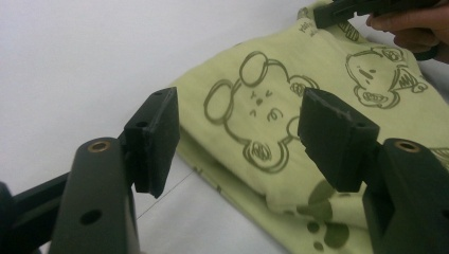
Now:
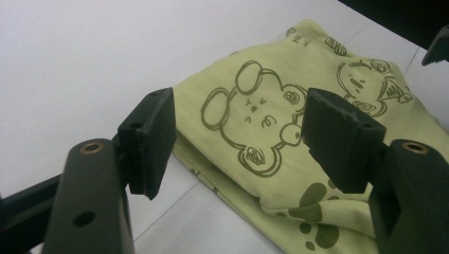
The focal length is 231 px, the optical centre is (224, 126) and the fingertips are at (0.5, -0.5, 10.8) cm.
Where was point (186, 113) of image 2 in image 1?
[188, 106]
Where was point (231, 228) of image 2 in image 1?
[236, 226]
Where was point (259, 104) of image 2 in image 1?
[265, 96]
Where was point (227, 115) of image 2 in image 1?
[231, 109]
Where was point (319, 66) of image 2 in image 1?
[327, 56]
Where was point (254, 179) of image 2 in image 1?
[260, 175]
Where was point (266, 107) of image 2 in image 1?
[272, 100]
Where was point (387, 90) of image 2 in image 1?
[399, 80]
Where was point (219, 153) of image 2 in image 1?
[223, 149]
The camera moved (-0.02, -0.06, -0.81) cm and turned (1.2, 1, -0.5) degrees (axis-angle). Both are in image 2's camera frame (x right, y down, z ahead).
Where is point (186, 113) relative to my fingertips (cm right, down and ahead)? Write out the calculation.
In image 1: (188, 106)
Lens distortion: small
Corrected for the turn = (188, 106) rotated by (-1.2, -1, 0.5) degrees = (184, 110)
Disparity in y = 110 - 113 = -3 px, too small to triangulate
Depth by eye ≈ 16.2 cm
Right of the camera = (x - centre x) * depth / focal length = (186 - 224) * 16.2 / 231 = -2.7 cm
Down from the camera = (y - centre y) * depth / focal length = (113 - 126) * 16.2 / 231 = -0.9 cm
From the fingertips = (right, down, depth) - fingertips = (-2.7, -0.9, 16.2) - (0.5, -0.5, 10.8) = (-3.2, -0.4, 5.4) cm
Would the fingertips close on that exact spot? no
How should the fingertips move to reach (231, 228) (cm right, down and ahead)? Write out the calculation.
In image 1: (236, 226)
Lens distortion: small
Corrected for the turn = (236, 226) rotated by (-1.2, -1, 0.5) degrees = (231, 232)
Disparity in y = 232 - 228 = 4 px, too small to triangulate
Depth by eye ≈ 15.2 cm
Right of the camera = (x - centre x) * depth / focal length = (231 - 224) * 15.2 / 231 = 0.5 cm
Down from the camera = (y - centre y) * depth / focal length = (228 - 126) * 15.2 / 231 = 6.7 cm
From the fingertips = (right, down, depth) - fingertips = (0.5, 6.7, 15.2) - (0.5, -0.5, 10.8) = (0.0, 7.2, 4.4) cm
Would the fingertips close on that exact spot? no
